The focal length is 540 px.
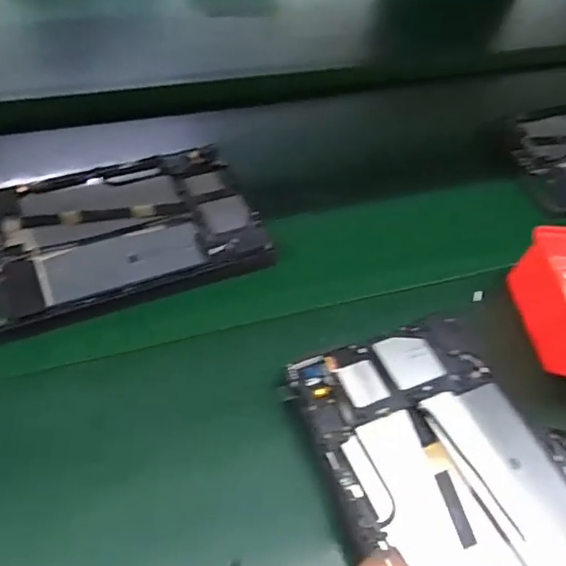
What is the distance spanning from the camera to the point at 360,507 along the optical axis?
353 mm

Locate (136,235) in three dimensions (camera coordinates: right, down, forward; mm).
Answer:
(-128, -42, 466)

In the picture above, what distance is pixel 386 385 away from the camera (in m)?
0.406

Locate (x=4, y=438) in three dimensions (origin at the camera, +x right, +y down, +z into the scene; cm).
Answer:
(-19.6, 10.9, 37.1)

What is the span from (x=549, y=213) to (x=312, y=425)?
1.164 feet

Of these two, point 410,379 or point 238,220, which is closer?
point 410,379

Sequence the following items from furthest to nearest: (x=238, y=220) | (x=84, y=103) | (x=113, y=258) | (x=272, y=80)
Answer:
(x=272, y=80)
(x=84, y=103)
(x=238, y=220)
(x=113, y=258)

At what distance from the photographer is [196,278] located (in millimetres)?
456

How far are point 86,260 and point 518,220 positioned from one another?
1.349ft

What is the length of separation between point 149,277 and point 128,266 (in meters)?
0.020

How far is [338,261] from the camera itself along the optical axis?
50.3 cm

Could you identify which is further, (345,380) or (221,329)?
(221,329)

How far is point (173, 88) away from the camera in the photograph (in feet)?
2.374

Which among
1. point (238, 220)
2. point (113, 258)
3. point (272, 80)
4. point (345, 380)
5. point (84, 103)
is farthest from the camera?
point (272, 80)

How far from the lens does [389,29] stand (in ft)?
3.377

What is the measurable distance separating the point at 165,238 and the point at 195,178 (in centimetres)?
8.1

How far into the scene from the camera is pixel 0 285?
41.0 cm

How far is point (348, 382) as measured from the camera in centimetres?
40.2

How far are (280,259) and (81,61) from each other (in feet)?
3.529

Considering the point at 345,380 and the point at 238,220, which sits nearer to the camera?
the point at 345,380

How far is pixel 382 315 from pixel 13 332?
296 mm

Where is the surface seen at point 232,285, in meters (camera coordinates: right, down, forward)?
(-0.045, 0.002, 0.466)

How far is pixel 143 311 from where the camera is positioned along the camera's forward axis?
439 mm
